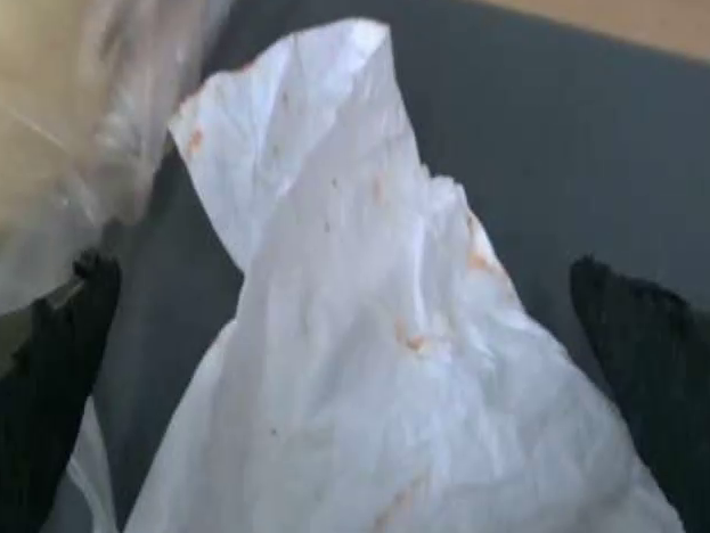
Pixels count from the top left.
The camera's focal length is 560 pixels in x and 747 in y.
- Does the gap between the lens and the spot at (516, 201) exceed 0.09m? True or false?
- True.
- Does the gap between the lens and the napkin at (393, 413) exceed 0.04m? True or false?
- True.
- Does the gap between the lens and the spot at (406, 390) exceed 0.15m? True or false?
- False.
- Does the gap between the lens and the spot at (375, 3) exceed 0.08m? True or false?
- True.
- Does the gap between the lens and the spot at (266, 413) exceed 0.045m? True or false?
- True.
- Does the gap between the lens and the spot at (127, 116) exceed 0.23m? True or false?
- False.
